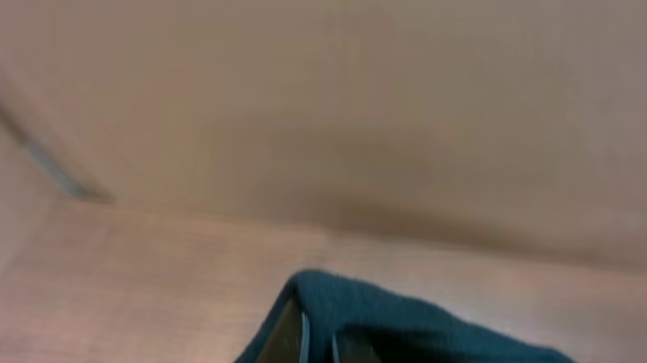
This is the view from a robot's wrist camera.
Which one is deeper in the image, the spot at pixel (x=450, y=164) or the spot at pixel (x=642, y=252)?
The spot at pixel (x=642, y=252)
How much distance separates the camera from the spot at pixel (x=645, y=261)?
60.5 centimeters
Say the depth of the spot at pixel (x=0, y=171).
56.4 centimeters
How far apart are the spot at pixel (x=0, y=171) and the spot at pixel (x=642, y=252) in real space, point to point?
99.2 centimeters
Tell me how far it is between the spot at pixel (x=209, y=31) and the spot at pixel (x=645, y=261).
72.4 centimeters
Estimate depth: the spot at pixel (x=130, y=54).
41.0 centimeters
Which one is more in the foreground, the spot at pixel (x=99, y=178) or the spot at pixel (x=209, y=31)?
The spot at pixel (x=209, y=31)
